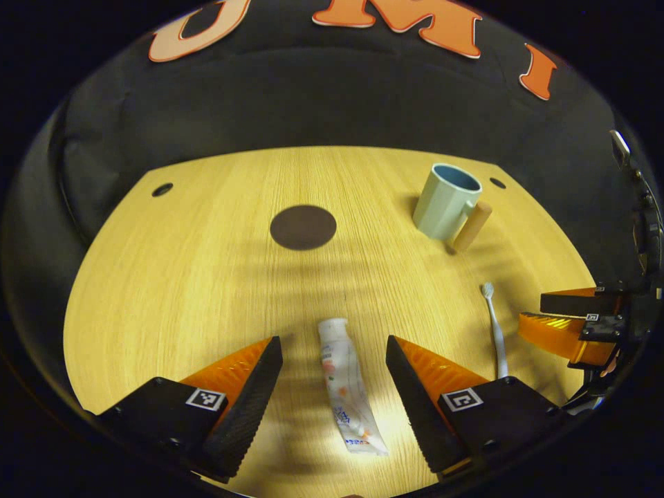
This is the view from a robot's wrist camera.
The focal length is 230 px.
[request] Camera distance of the point at (264, 95)?
[reply] It's about 14.1 inches away.
[request] How far are the point at (320, 314) and the point at (239, 218) from each other?
[reply] Roughly 8.1 inches.
[request] Relative to the camera, is the point at (463, 165) farther off than the point at (320, 314)?
[reply] yes
[request] What is the true 3D distance from the point at (370, 250) to the point at (411, 261)?
[reply] Estimated: 2.2 inches.
[request] distance from the point at (463, 165) to the point at (264, 95)?
[reply] About 21.9 inches apart.
[request] I want to know how far the point at (370, 250) is from the camera.
[reply] Somewhere near 11.1 inches.
